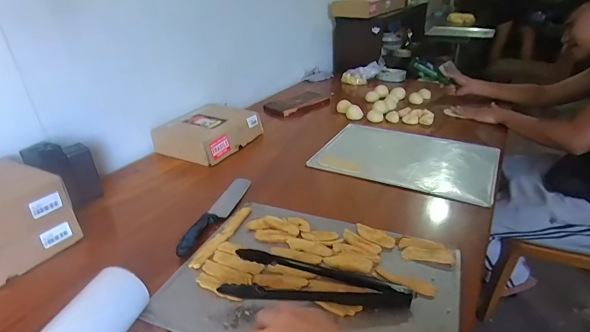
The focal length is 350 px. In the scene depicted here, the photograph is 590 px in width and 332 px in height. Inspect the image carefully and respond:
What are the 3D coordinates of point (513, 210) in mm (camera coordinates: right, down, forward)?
(684, 140, 1096)

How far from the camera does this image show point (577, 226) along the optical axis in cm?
106.5

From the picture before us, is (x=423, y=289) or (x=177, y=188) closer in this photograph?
(x=423, y=289)

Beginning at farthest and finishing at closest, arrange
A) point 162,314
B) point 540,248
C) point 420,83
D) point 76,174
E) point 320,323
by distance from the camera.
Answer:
1. point 420,83
2. point 540,248
3. point 76,174
4. point 162,314
5. point 320,323

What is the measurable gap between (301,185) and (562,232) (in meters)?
0.830

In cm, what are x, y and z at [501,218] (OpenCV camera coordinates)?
(66.6, 16.9, 113.2)

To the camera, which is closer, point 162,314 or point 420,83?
point 162,314

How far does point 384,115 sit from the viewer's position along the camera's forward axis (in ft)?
4.047

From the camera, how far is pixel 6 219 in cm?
58.1

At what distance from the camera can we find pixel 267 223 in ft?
2.309

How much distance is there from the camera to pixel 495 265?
4.161ft

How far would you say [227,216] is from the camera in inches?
29.34

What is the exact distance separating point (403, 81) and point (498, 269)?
0.944m

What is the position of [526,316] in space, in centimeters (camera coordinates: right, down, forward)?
(87.5, 56.7, 132.1)

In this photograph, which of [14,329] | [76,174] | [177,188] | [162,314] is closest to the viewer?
[162,314]

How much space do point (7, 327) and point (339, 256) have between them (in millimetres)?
566

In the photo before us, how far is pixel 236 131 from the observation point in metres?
1.034

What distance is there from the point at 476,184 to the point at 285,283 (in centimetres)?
54.8

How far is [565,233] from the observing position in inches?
41.65

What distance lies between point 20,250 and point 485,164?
1028 mm

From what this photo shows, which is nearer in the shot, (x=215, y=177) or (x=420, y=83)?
(x=215, y=177)

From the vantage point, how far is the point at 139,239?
89.8 centimetres

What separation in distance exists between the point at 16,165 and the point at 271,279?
557mm
